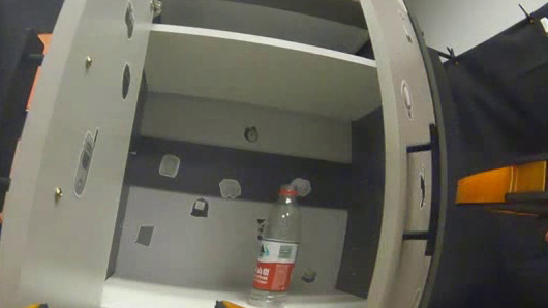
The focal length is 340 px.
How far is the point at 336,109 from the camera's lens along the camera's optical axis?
0.72m

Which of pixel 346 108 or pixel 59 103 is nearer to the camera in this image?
pixel 59 103

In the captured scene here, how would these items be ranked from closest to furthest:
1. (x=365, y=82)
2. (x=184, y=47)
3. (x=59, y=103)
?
(x=59, y=103), (x=184, y=47), (x=365, y=82)

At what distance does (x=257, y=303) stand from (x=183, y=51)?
19.41 inches

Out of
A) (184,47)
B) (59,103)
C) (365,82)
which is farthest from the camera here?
(365,82)

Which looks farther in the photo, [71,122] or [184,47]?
[184,47]

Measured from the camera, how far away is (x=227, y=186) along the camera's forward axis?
68.9cm

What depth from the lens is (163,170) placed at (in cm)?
65.6

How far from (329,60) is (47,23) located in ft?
2.77

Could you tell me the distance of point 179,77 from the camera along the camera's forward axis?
60.2 cm

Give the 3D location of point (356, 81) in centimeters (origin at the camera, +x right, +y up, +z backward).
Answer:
(16.2, 14.6, -59.6)

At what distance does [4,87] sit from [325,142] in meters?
0.86

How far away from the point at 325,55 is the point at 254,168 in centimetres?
31.5

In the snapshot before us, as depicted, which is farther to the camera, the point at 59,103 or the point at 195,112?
the point at 195,112

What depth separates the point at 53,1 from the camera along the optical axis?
0.78 m

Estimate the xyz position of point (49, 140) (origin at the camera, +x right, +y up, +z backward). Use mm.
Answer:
(-109, 8, -135)

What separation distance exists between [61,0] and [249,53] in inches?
30.33

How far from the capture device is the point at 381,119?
682 mm

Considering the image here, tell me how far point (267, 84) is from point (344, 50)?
0.26m

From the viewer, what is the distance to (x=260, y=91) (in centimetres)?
65.9

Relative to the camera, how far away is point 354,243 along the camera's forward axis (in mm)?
709

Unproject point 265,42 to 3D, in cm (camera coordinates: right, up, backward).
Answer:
(-0.3, 19.1, -49.1)

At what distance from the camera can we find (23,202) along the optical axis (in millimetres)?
119
